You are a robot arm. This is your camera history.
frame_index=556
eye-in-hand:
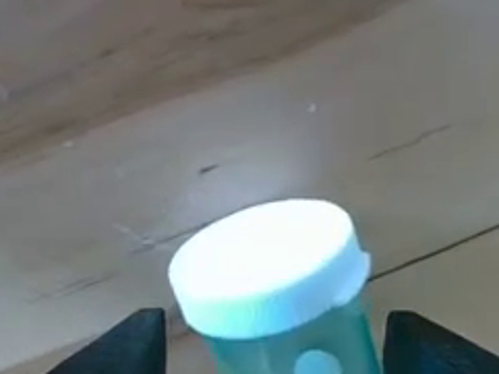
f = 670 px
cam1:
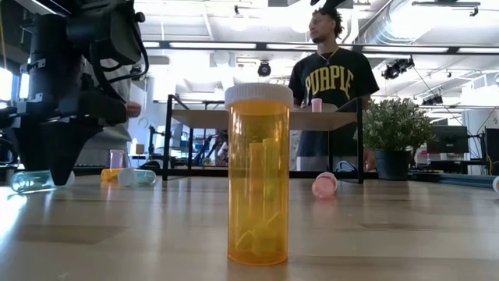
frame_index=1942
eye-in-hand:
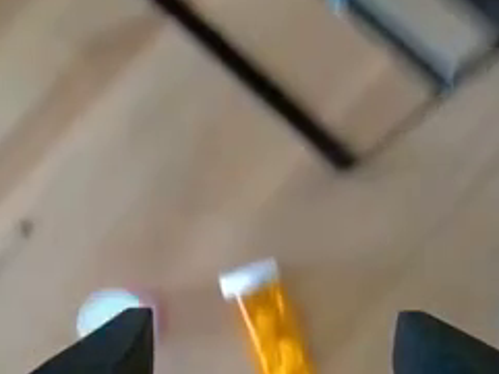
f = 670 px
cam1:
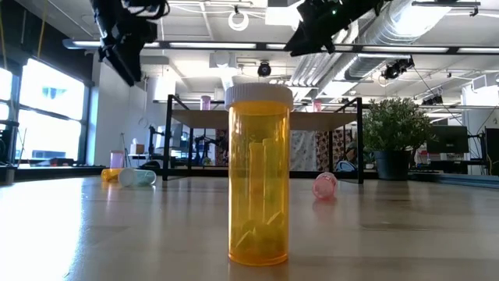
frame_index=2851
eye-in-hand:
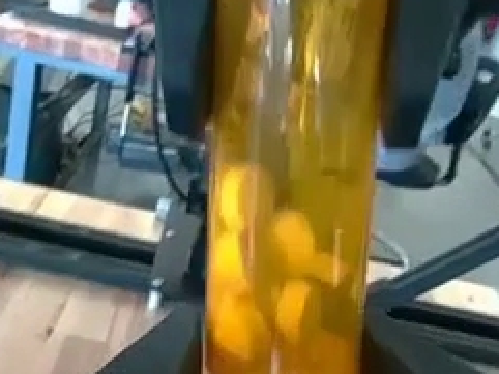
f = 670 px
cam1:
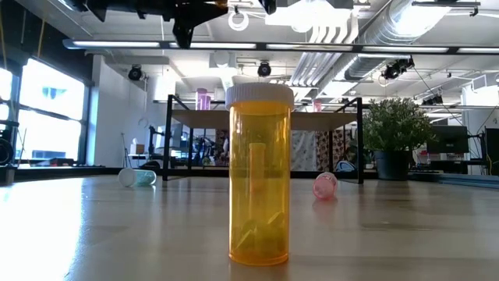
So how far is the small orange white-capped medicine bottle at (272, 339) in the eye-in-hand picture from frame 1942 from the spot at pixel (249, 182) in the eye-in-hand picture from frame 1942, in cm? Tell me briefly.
Around 7.3 centimetres.
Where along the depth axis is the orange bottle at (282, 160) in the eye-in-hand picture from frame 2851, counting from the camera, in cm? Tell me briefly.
About 9.3 centimetres.
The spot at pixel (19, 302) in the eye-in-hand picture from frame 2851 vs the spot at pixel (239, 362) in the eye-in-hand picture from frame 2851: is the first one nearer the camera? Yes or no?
No.
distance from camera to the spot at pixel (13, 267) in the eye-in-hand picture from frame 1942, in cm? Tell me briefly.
30.6 centimetres or so.
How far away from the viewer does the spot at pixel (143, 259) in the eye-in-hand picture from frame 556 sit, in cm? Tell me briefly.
11.1 centimetres from the camera.
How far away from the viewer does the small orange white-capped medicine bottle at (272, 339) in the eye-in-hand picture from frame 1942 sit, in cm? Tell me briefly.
Roughly 29.3 centimetres from the viewpoint.
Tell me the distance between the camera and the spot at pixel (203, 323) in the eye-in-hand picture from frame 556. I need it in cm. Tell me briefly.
9.6 centimetres, roughly.
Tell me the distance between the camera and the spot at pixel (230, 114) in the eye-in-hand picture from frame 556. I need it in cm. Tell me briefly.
Maybe 10.5 centimetres.
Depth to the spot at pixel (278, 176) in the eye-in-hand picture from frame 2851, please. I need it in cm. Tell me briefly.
Maybe 9.3 centimetres.
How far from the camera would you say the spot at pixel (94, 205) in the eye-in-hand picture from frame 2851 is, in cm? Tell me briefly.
78.3 centimetres.
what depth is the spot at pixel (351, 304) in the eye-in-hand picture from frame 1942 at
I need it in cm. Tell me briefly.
Maybe 30.7 centimetres.
